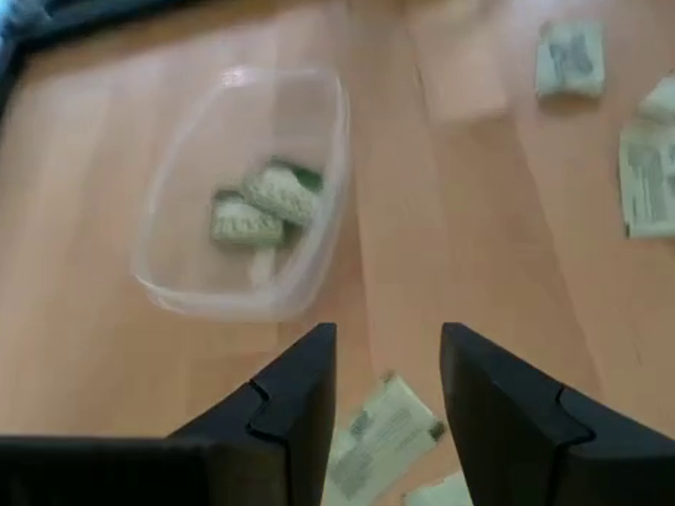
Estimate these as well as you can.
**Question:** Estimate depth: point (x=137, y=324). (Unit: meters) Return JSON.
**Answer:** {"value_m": 0.265}

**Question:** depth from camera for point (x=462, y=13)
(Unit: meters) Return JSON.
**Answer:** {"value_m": 0.314}

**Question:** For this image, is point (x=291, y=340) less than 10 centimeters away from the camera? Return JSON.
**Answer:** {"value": false}

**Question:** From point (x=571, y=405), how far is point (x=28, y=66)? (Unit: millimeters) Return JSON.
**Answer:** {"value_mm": 499}

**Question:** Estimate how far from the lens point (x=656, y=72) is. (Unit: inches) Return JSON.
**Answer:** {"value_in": 10.1}

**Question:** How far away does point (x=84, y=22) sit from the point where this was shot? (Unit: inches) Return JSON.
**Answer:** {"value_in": 16.0}

